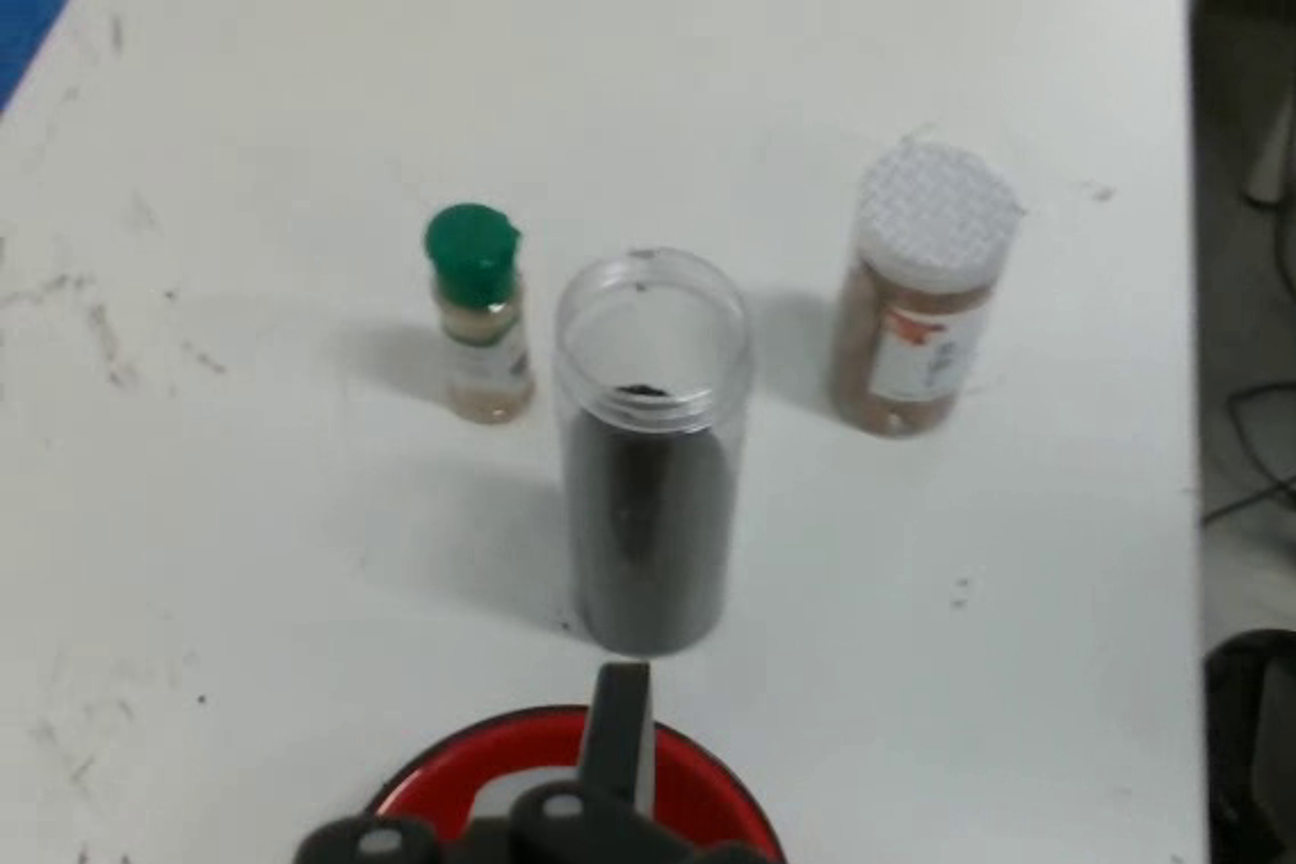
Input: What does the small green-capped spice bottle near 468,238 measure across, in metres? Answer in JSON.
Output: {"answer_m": 0.032}
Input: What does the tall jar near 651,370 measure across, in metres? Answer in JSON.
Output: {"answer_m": 0.059}
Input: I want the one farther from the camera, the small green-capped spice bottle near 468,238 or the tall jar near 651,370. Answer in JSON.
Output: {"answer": "small green-capped spice bottle"}
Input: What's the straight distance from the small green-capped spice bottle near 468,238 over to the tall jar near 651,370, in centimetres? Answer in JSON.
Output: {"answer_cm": 15.3}
